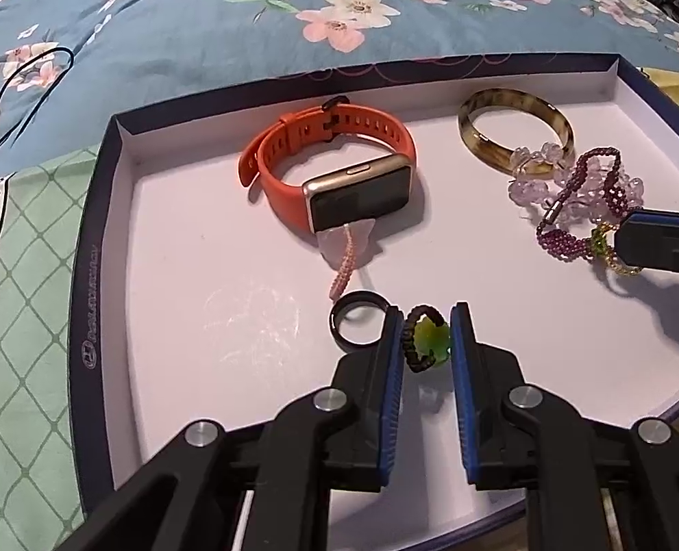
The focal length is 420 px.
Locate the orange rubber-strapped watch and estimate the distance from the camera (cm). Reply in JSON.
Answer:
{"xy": [338, 173], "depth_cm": 14.8}

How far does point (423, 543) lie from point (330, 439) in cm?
3.7

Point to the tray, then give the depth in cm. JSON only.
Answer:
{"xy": [99, 248], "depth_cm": 14.1}

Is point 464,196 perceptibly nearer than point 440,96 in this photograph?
Yes

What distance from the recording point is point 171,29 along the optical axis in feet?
1.191

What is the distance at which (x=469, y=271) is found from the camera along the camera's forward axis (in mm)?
154

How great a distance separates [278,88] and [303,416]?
152 mm

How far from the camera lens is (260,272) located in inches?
6.20

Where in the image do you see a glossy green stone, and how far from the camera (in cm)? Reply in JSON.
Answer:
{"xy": [429, 339], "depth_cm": 12.7}

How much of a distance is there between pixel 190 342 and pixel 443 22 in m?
0.444

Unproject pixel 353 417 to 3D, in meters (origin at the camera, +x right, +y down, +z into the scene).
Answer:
(0.002, 0.029, 0.082)

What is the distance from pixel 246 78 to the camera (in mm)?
343

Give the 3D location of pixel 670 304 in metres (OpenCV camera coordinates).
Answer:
(0.138, 0.018, 0.139)

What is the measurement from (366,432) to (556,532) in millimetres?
41

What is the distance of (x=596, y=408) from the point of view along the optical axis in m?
0.122

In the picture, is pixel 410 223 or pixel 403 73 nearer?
pixel 410 223

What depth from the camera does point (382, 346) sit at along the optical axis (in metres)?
0.104

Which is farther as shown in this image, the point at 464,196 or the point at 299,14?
the point at 299,14

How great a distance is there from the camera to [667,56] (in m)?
0.428

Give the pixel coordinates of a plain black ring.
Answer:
(357, 317)

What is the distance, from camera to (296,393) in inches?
5.24
